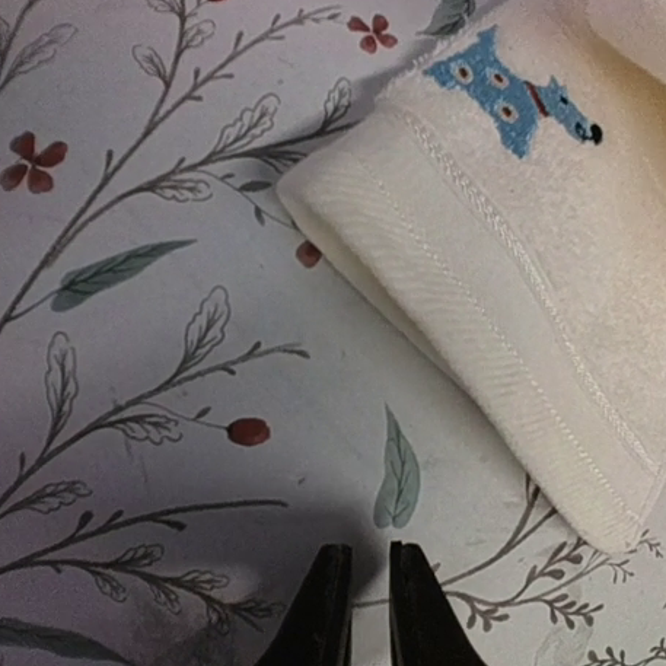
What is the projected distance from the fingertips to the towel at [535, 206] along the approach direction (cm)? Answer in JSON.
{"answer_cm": 4.3}
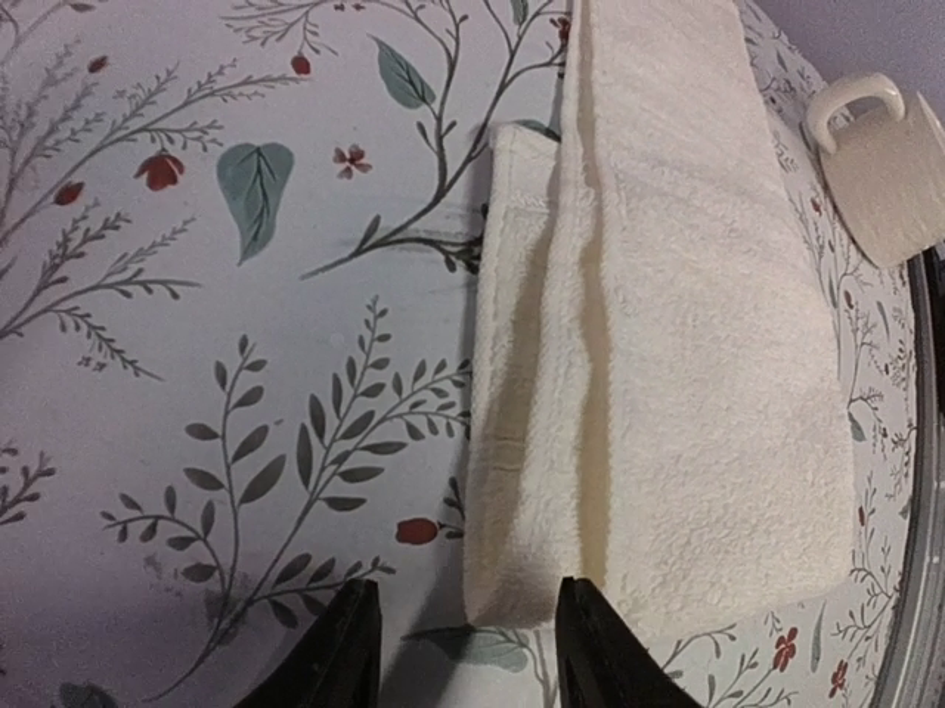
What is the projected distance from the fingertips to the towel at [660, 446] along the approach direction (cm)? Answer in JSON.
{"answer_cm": 4.1}
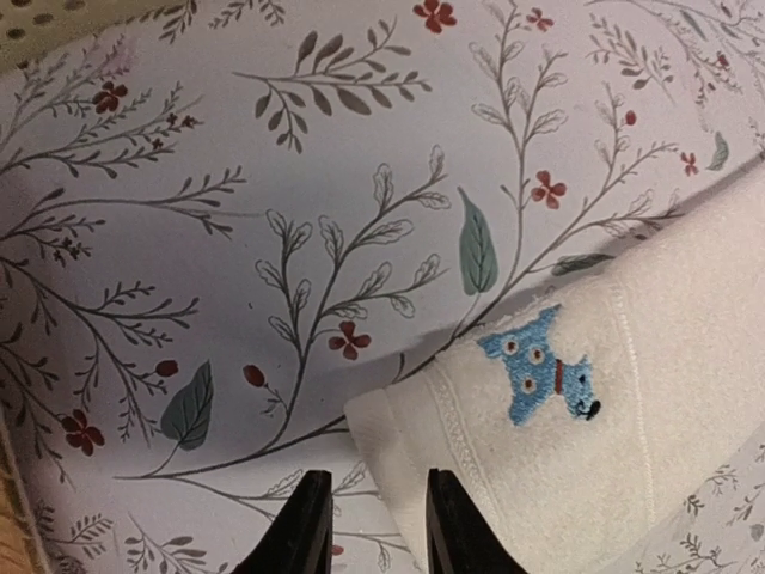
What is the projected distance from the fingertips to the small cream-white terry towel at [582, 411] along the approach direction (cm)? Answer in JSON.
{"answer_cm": 3.6}
